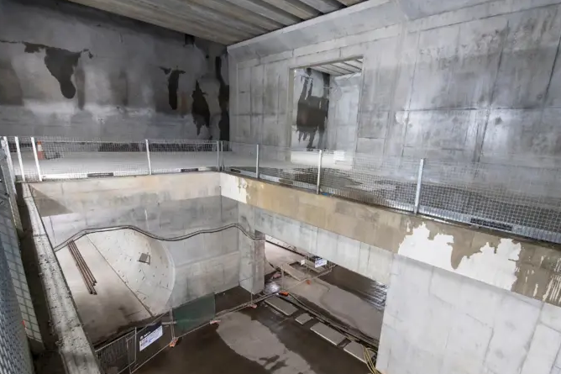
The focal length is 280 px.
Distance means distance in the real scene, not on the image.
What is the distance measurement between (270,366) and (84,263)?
9.18 m

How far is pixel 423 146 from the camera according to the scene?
6.59 m

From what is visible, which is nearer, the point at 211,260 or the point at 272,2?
the point at 272,2

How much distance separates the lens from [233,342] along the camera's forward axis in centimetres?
761

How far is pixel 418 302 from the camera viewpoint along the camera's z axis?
5512 millimetres

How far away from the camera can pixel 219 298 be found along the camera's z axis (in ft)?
31.1

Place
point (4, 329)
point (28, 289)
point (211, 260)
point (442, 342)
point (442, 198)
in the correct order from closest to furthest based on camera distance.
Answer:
point (4, 329) → point (28, 289) → point (442, 198) → point (442, 342) → point (211, 260)

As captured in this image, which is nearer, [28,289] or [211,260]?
[28,289]

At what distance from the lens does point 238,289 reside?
33.0ft

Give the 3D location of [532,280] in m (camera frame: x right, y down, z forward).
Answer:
(3.01, 1.11, 3.30)

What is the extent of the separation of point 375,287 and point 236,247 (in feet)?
18.9

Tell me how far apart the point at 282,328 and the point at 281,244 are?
6.28 meters

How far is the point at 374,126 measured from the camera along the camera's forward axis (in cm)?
751

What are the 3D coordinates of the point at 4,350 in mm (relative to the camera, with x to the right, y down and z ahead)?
(-968, 572, 954)

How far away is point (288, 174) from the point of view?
20.5 ft

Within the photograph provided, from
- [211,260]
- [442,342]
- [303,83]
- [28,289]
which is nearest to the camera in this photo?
[28,289]

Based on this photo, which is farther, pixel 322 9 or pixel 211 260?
pixel 211 260

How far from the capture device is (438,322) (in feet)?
17.2

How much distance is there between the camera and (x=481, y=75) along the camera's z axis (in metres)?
5.70

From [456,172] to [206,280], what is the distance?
7743mm

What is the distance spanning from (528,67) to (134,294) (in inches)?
484

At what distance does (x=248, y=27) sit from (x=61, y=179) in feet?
23.6

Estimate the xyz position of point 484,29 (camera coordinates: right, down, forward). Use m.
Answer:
(4.02, -3.10, 5.59)
